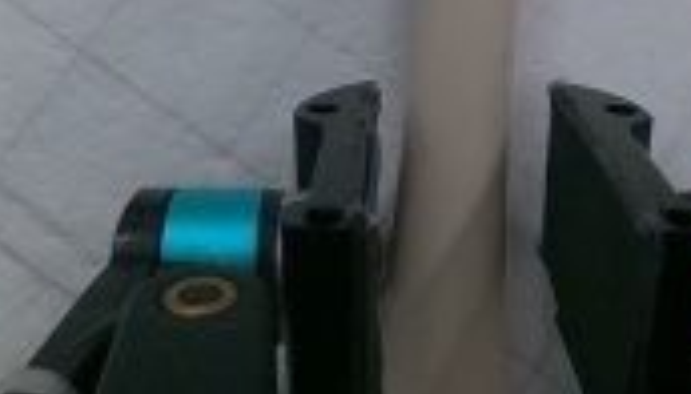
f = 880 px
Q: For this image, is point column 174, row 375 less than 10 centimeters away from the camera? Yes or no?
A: Yes.
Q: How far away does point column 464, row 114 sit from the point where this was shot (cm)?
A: 9.6 centimeters.
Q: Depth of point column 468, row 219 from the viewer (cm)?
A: 9.6 centimeters.
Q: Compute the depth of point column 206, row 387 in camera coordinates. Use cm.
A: 6.3 centimeters.
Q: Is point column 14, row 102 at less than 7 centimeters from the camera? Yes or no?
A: No.
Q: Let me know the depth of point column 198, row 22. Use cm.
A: 11.7 centimeters.
